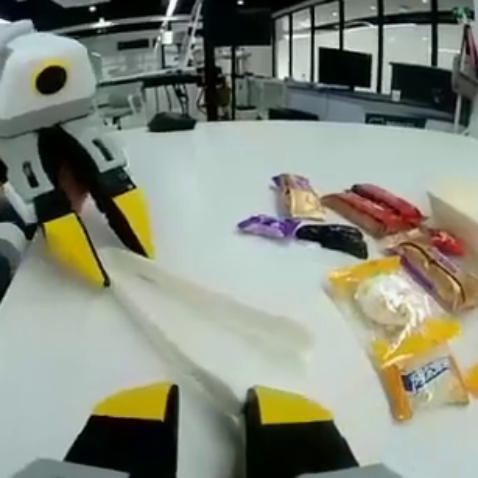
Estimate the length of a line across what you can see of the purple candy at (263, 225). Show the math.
Real size ≈ 4.0 cm
Endpoints: (242, 222), (294, 231)
Size in pixels = √((294 - 242)² + (231 - 222)²) = 53 px
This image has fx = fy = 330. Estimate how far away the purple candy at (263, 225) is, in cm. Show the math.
Depth = focal length · real size / size in pixels = 330 · 4.0 / 53 = 24.9 cm
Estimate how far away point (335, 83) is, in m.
2.46
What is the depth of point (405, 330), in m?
0.13
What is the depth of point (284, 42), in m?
4.82
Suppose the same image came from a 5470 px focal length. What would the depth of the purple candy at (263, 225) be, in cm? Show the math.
Depth = focal length · real size / size in pixels = 5470 · 4.0 / 53 = 412.8 cm
